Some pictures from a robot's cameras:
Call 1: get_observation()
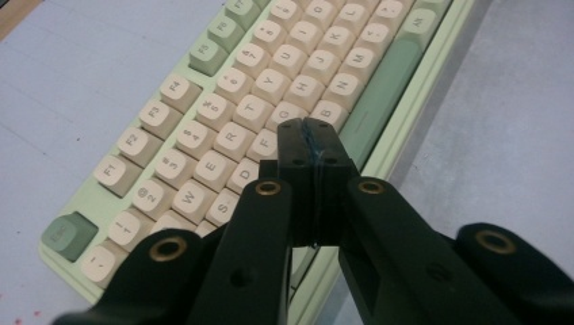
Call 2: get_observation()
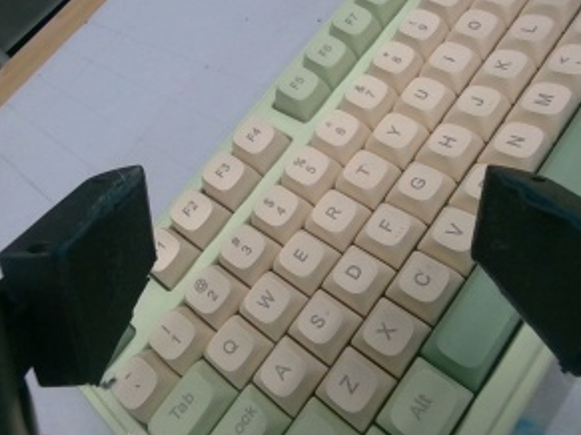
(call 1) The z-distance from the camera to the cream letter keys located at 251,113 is 6.2 inches.
